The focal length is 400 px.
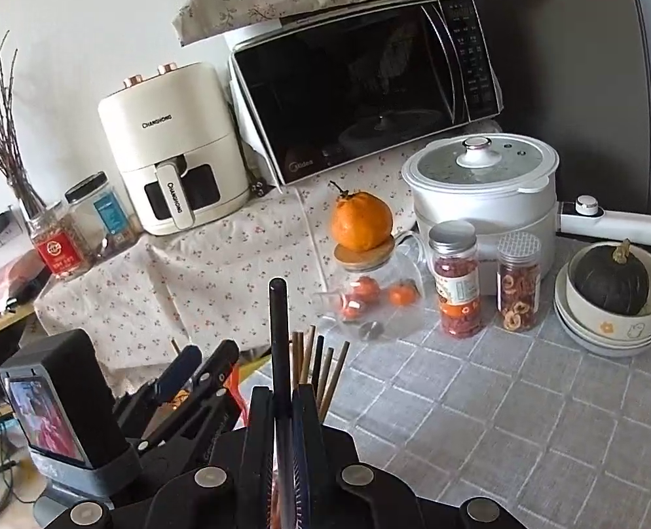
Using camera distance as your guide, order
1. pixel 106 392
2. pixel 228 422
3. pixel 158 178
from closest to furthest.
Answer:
pixel 106 392, pixel 228 422, pixel 158 178

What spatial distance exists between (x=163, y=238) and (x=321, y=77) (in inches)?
15.94

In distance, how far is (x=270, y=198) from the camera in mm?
732

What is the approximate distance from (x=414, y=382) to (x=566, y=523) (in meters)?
0.254

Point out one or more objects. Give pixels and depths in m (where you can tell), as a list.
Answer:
- grey checked tablecloth [511, 423]: 0.380 m
- black chopstick [279, 332]
- white cooker [485, 181]: 0.484 m
- dark squash [610, 279]: 0.374 m

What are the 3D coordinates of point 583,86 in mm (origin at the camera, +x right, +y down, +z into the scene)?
(509, -352, 615)

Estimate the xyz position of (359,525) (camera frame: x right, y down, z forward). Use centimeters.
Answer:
(0.8, 4.9, 6.6)

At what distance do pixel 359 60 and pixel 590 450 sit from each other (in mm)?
628

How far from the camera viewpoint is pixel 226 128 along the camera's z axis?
2.266ft

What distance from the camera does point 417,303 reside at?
592 millimetres

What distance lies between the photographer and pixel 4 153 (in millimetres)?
684

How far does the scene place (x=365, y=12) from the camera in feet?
1.832

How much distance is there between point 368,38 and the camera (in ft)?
1.920

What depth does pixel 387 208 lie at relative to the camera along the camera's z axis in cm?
50.6

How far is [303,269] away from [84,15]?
0.786 m

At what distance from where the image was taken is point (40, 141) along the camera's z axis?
2.543ft

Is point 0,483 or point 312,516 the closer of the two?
point 312,516
